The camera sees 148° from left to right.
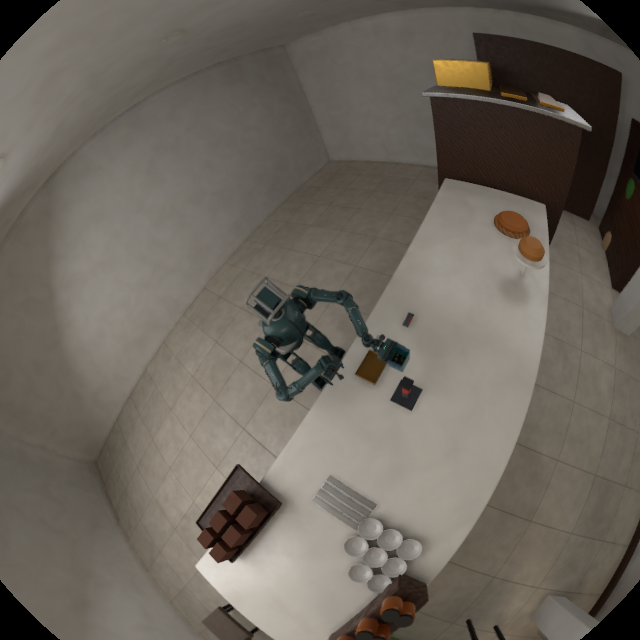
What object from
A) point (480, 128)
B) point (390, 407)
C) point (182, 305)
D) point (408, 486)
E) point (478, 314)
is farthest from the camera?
point (182, 305)

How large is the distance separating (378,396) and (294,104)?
219.11 inches

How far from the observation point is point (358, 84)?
3158mm

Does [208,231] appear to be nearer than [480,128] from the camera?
No

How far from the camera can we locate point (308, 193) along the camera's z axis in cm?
462.4

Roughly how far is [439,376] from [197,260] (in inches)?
155.25

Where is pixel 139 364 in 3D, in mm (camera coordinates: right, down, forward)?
(-3080, 759, 3420)

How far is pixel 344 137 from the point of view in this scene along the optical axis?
4501mm

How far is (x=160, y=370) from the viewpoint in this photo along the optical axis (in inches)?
132.84

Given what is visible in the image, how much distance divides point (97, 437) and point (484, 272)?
234.62 inches

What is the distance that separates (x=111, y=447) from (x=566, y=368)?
658.5 cm

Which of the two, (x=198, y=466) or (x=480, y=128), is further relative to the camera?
(x=198, y=466)

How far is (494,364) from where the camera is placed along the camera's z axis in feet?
3.871

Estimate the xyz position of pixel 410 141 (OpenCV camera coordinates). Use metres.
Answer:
(1.777, -3.504, 3.776)

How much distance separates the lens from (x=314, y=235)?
3772 millimetres

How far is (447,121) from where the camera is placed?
1707 millimetres

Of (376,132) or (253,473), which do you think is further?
(376,132)

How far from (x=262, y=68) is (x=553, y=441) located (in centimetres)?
679.7

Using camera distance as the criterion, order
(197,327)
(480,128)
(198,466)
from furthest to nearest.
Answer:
1. (197,327)
2. (198,466)
3. (480,128)

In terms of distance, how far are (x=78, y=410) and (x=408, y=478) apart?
4.750 meters

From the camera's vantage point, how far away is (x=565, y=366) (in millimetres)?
1612

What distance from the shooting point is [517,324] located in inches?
48.47

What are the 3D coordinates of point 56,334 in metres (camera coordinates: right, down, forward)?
(-3.731, 0.205, 2.086)
